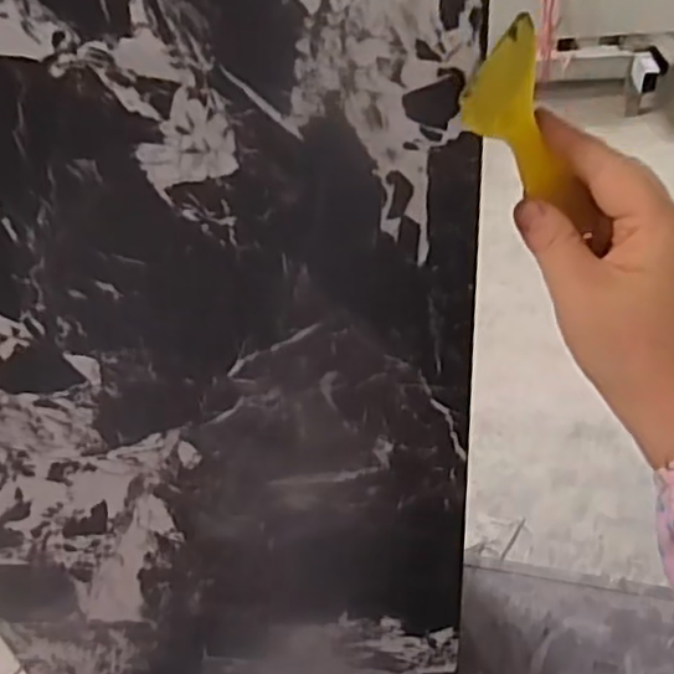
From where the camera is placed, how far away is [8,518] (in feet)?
1.553

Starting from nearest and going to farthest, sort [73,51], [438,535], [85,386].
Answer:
[73,51] < [85,386] < [438,535]

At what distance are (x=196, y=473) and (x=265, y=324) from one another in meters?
0.119

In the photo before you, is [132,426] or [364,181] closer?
[364,181]

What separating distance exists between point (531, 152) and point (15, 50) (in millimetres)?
224

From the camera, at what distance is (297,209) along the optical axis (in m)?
0.363

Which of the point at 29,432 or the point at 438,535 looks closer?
the point at 29,432

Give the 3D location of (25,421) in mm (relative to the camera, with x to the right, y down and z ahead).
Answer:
(-183, 51, 430)

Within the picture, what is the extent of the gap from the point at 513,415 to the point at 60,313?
1.080 metres

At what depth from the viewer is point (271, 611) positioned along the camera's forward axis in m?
0.534

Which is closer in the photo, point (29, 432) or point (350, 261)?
point (350, 261)

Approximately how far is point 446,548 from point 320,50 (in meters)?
0.324

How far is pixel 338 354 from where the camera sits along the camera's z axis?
0.409 meters

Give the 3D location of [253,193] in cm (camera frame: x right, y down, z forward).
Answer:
(-3.9, -6.3, 35.7)

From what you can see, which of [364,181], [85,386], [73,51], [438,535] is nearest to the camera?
[73,51]

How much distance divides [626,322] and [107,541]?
1.152 feet

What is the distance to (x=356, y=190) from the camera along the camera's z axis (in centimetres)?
35.8

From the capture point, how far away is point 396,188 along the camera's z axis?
0.358 meters

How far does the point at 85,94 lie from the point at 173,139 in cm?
3.9

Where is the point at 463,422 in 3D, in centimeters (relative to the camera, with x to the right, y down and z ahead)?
(7.3, 5.2, 43.8)

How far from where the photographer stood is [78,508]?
0.469 meters

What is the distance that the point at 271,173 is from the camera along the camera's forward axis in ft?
1.157

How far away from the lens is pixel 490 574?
850mm
